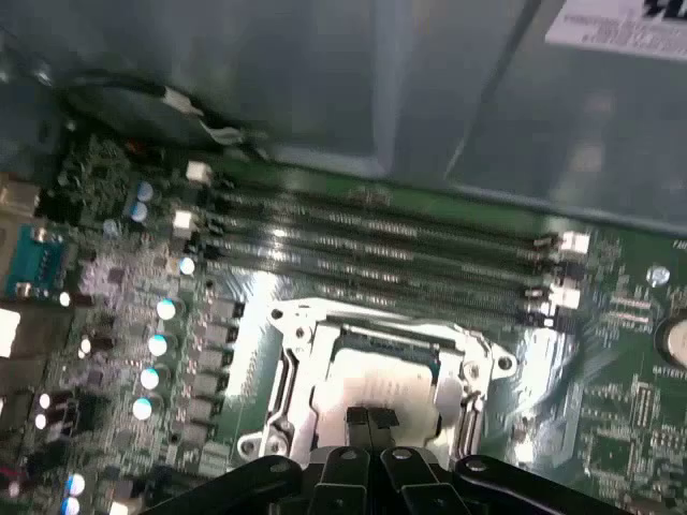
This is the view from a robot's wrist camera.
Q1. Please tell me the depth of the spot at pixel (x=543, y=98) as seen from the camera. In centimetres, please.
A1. 11.6 centimetres.

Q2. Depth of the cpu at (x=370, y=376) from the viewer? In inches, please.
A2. 6.7 inches.

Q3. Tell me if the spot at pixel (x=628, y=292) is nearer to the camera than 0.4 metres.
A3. Yes.

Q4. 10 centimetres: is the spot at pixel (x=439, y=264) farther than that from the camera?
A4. Yes.

